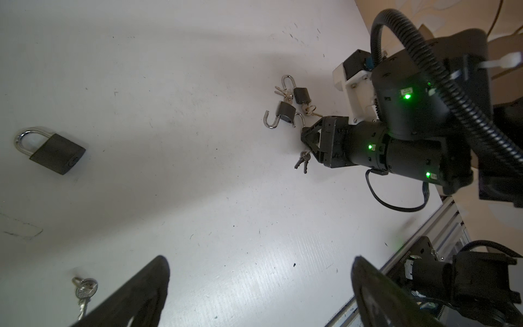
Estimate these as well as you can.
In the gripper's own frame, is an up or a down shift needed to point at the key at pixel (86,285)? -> down
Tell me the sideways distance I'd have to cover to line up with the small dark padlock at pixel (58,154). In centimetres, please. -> 20.7 cm left
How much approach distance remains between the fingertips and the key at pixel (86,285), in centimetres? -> 5.3 cm
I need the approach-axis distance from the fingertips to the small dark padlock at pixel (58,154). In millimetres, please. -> 113 mm
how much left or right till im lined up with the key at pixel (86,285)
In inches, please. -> 6.9 in left
